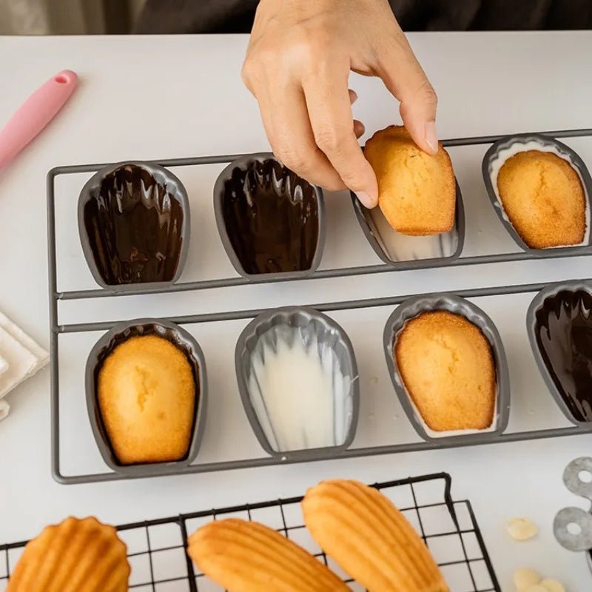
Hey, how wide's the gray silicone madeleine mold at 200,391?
5.7 cm
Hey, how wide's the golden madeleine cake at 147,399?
4.5 cm
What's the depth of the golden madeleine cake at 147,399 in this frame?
56.9 cm
